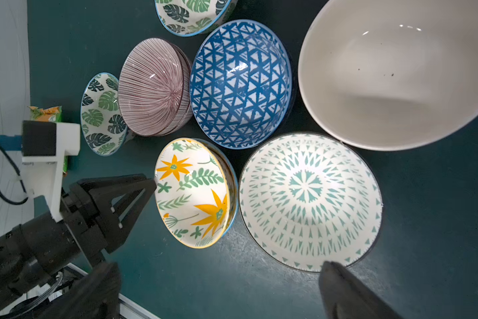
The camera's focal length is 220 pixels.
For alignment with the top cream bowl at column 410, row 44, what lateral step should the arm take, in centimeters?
I'd say 16.1 centimeters right.
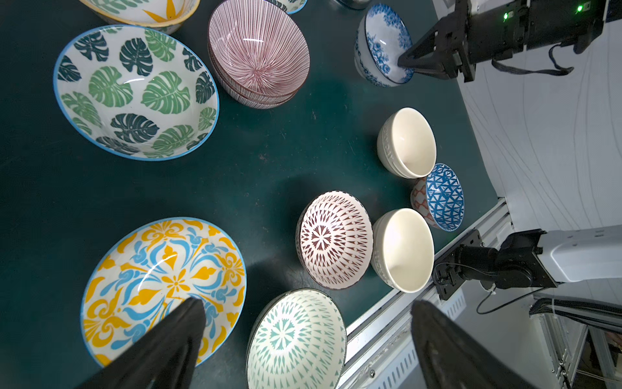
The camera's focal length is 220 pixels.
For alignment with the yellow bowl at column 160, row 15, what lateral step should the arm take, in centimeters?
I'd say 17.1 centimeters left.
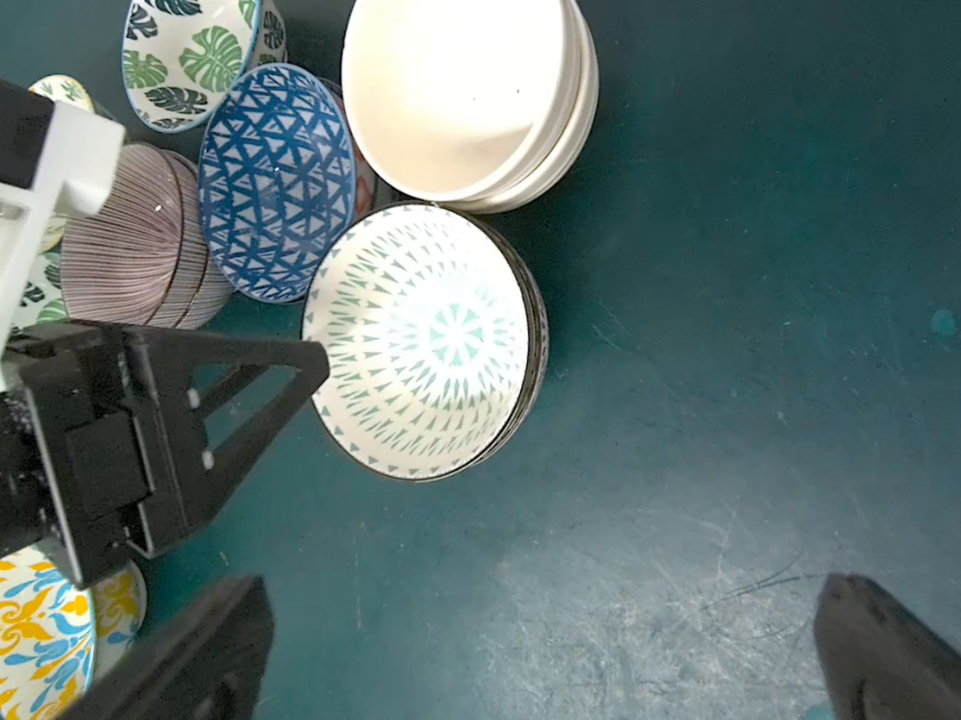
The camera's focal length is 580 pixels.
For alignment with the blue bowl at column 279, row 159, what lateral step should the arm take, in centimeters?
I'd say 15.3 centimeters left.
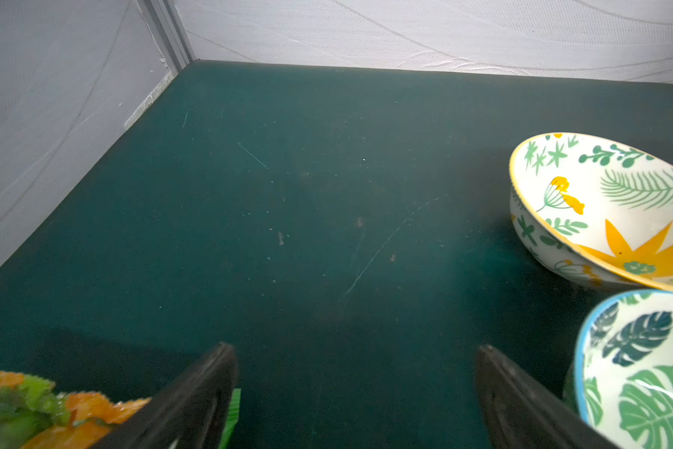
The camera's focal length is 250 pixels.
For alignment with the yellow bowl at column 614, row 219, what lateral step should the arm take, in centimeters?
I'd say 19.2 centimeters right.
